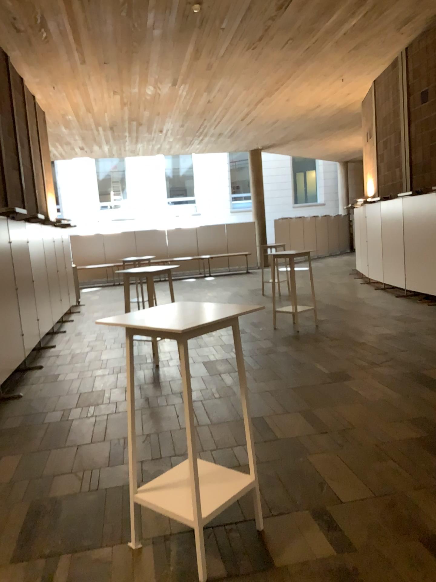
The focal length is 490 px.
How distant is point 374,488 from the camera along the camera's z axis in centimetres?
282

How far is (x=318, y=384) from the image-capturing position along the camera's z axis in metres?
4.63

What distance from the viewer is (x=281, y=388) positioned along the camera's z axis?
4.59 metres

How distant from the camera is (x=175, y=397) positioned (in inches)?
184

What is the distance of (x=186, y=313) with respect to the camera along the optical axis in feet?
7.36

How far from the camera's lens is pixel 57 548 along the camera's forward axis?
99.2 inches

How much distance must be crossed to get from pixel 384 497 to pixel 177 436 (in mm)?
1621

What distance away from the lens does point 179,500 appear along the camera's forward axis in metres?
2.33

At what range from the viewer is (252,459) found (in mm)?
2869

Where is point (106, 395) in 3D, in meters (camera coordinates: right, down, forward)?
(-1.08, 1.09, 4.78)

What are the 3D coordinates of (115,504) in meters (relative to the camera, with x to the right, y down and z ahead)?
(-0.60, 1.30, 2.88)

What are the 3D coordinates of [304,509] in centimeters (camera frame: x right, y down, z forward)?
(48, 123, 267)

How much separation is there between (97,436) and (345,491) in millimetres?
1992

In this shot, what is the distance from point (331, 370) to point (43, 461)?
112 inches

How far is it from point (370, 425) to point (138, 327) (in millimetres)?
2328

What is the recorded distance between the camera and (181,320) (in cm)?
216
